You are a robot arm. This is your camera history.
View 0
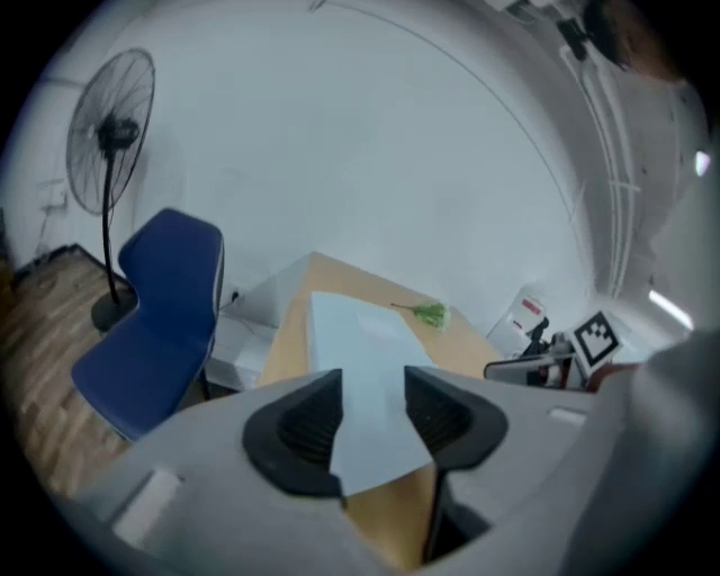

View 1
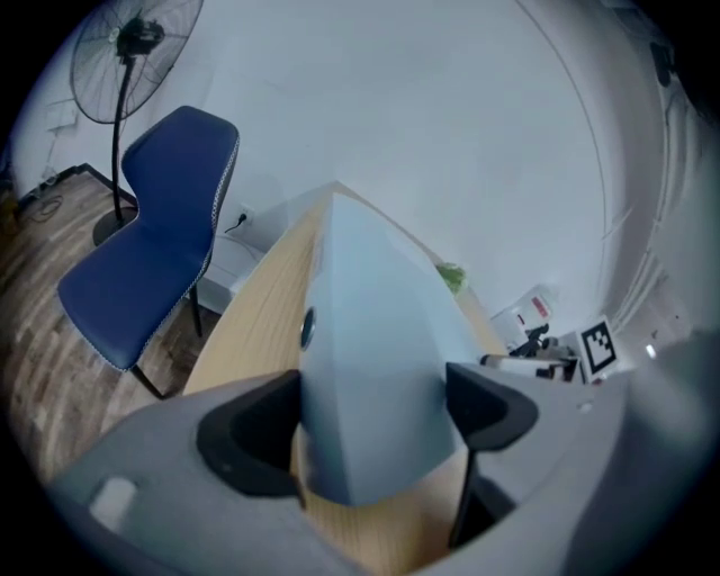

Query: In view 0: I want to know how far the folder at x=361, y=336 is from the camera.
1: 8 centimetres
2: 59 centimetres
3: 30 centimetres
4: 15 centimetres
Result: 3
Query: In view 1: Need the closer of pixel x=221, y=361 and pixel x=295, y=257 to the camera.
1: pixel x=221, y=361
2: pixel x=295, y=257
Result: 1
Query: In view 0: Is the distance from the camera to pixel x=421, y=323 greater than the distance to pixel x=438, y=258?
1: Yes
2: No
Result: 2
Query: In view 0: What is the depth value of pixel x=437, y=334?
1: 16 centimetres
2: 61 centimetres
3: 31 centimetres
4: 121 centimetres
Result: 2
